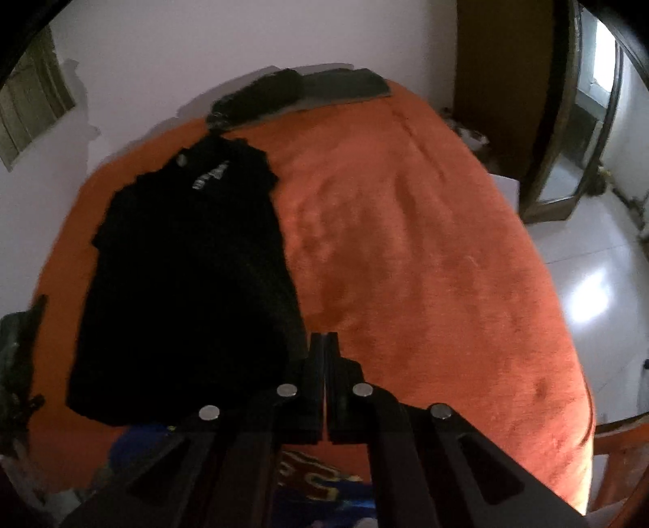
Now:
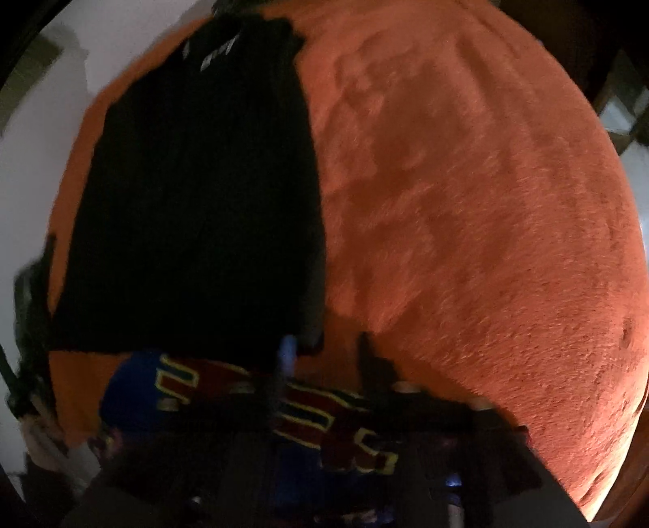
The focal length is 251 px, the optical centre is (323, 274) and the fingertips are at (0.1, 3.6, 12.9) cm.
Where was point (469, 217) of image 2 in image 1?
[384, 337]
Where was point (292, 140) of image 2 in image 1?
[267, 279]
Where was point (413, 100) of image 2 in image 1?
[352, 248]
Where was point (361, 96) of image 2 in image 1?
[316, 242]
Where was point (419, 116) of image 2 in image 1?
[355, 262]
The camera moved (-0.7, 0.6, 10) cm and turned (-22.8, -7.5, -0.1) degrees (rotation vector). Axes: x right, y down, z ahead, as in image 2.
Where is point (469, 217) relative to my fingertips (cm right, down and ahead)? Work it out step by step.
In image 1: (384, 337)
Lens distortion: too large to triangulate
Depth by eye ≈ 15.5 cm
Right of the camera ≈ 10.5 cm
Down from the camera ≈ -4.1 cm
From the fingertips = (right, down, depth) - fingertips = (10.5, -4.1, 15.5) - (0.1, 3.6, 12.9) = (10.4, -7.7, 2.6) cm
Between the fingers? no
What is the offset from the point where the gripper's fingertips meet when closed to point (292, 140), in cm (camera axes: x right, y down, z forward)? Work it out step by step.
In image 1: (267, 279)
Lens distortion: too large to triangulate
Depth by eye ≈ 20.8 cm
Right of the camera ≈ -2.9 cm
Down from the camera ≈ -12.4 cm
From the fingertips = (right, down, depth) - fingertips = (-2.9, -12.4, 20.8) - (0.1, 3.6, 12.9) = (-3.0, -16.0, 7.9) cm
Between the fingers? no
